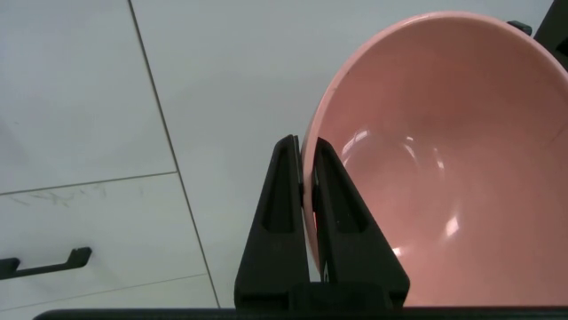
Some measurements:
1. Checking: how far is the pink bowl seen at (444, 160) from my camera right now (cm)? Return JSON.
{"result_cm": 16.4}
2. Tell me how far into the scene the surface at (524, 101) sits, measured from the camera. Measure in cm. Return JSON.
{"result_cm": 13.3}
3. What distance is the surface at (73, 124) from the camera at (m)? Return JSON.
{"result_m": 0.251}
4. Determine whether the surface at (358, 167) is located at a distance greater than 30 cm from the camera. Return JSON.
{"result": false}
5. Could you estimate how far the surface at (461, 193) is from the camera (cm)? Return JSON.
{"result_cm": 16.4}
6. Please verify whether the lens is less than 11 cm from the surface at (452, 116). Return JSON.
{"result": false}
